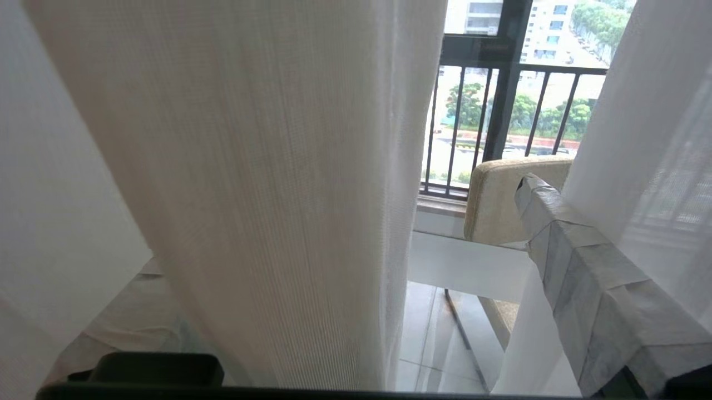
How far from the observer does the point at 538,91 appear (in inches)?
61.10

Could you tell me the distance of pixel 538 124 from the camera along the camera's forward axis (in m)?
1.624

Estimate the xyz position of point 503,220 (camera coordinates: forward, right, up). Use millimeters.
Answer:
(1468, 562, -53)

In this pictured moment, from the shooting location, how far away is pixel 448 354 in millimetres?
1522

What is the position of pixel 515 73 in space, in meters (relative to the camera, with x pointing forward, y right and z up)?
(1.536, 0.645, 0.565)

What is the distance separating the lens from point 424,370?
1472 mm

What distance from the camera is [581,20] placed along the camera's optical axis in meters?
1.384

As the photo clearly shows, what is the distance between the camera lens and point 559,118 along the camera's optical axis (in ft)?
5.206

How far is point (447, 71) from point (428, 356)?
1.225 metres

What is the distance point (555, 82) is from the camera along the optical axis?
151.1 centimetres

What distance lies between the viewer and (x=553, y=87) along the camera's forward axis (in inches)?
60.03

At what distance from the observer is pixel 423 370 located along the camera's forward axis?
1.472 m

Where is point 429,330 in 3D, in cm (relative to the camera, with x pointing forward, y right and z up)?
(161.1, 29.3, -54.6)
